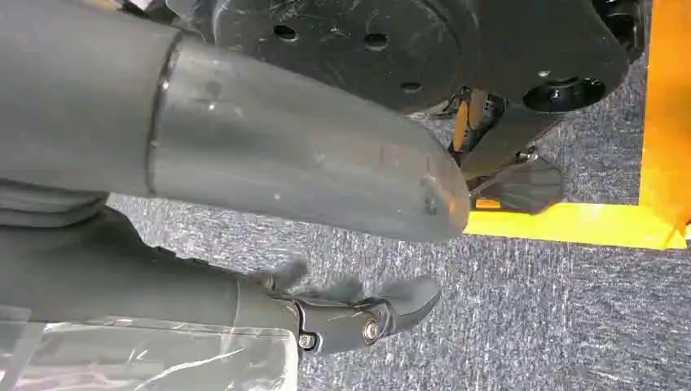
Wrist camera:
The range from the camera to the point at (479, 361) is 58.0 centimeters.
The camera is separated from the point at (433, 346) by 61.7 centimeters.
Depth-wise, of the point at (390, 255) and the point at (571, 275), the nearer is the point at (571, 275).
The distance from the camera to the point at (451, 294) is 62.6 centimeters.
The distance between the lens and the point at (372, 369) is 65.1 centimeters.
A string stretched from the point at (372, 369) to the point at (451, 294) would measure 20.2 centimeters.
The point at (659, 164) has a depth from the camera of 55.6 centimeters.
The distance from the point at (390, 255) to the point at (659, 164) is 46.4 centimeters.
